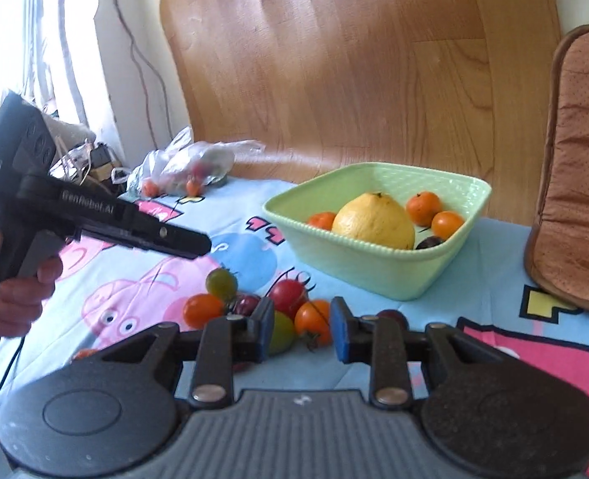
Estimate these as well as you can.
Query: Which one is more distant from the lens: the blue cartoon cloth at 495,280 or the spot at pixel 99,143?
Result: The spot at pixel 99,143
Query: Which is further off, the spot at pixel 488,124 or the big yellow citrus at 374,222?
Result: The spot at pixel 488,124
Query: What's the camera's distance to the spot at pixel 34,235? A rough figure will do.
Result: ~15 centimetres
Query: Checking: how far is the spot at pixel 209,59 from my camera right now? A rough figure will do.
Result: ~55 centimetres
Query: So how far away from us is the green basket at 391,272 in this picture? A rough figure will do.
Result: ~19 centimetres
